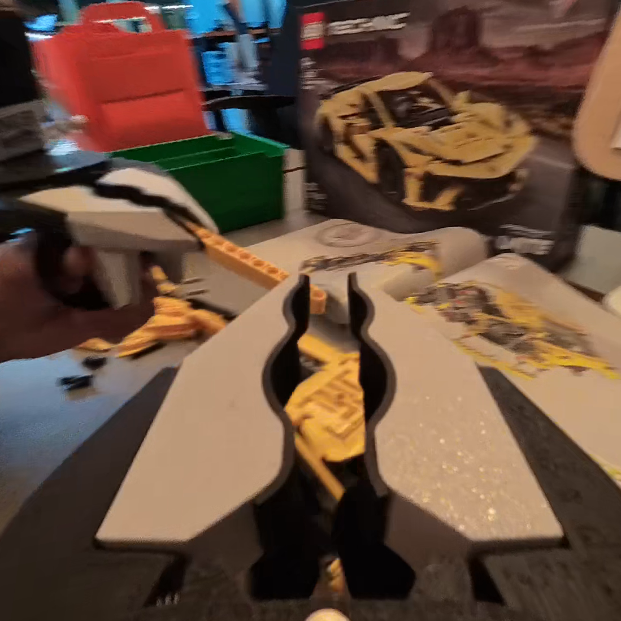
[request] What's the distance from my viewpoint to the point at (364, 153)? Give it in centimeters. A rough figure will do. Just the number.
[reply] 59
[request] the camera and the point at (85, 291) more than 50 cm apart? (yes/no)
[reply] no
[request] What's the z-distance of the point at (608, 300) from the camera? Give it in centimeters. A rough figure will do. Just the number.
[reply] 41
[request] What's the straight distance from the point at (193, 300) over to the point at (457, 554)? Give it in centimeters. A rough figure will do. Just the number.
[reply] 45
[request] Looking from the camera, how much further away is the point at (195, 172) than the point at (193, 300)? Give it in centimeters. A rough figure will do. Just the number.
[reply] 13
